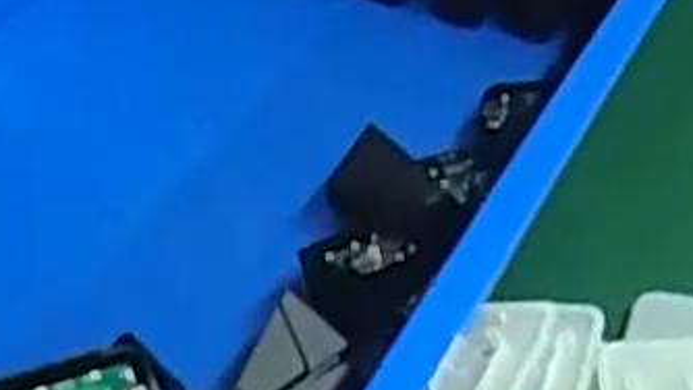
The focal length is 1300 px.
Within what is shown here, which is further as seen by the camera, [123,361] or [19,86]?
[19,86]

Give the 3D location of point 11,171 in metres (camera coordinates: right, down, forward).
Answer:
(-0.191, -0.014, 0.762)

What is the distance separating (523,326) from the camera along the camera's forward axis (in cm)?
43.8

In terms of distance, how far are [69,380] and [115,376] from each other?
0.059ft

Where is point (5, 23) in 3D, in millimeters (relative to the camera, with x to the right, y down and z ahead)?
(-190, -96, 743)

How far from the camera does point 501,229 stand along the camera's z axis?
1.558 ft

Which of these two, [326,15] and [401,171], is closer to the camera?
[401,171]

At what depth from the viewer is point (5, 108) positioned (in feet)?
2.463

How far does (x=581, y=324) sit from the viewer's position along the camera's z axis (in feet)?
1.467

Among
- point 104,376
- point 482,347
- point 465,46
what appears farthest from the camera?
point 465,46

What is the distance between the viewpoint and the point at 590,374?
427mm

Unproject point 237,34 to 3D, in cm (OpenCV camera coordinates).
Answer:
(-6.6, -9.8, 79.6)

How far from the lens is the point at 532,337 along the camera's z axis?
434 mm

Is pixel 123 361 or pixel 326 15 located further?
pixel 326 15

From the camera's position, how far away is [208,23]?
797 millimetres

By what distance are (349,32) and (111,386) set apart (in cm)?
32.0

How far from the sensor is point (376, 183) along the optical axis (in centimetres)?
64.4

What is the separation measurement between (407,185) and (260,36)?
194 mm

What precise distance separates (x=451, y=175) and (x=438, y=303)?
0.701ft

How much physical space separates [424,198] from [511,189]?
163 mm

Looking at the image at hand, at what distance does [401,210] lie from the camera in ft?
2.120

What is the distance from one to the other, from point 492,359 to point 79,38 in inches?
16.99

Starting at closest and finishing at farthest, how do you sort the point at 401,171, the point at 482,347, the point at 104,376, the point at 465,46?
the point at 482,347 → the point at 104,376 → the point at 401,171 → the point at 465,46
